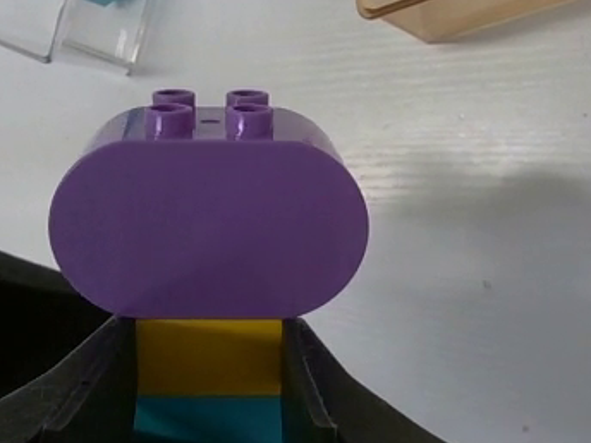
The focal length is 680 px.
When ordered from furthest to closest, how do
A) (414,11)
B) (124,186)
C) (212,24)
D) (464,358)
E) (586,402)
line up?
(212,24) > (464,358) > (586,402) > (414,11) > (124,186)

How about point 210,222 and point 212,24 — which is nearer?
point 210,222

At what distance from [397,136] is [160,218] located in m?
0.207

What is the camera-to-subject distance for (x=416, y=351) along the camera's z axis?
31.3cm

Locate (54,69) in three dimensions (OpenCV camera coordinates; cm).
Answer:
(-15.7, -9.9, 42.8)

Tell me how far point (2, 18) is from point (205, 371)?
401mm

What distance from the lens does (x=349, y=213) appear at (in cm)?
13.2

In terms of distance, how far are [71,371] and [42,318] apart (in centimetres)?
9.1

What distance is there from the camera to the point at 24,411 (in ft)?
0.286

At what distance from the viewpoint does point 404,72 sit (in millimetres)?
315

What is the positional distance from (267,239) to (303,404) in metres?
0.043

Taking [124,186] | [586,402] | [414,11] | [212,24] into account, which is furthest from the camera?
[212,24]

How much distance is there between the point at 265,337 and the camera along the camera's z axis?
0.140 meters

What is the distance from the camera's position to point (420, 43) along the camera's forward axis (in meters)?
0.313

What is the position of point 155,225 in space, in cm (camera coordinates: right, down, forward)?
(-2.7, 0.1, 12.7)

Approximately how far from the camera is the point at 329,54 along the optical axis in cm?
33.4

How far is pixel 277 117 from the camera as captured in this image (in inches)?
5.64

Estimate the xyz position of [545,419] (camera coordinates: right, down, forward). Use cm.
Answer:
(10.4, 8.3, 28.7)

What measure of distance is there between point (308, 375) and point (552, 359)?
0.210 m

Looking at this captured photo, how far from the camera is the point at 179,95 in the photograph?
0.141 meters

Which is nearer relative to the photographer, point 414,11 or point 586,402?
point 414,11

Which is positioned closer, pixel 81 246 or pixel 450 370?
pixel 81 246
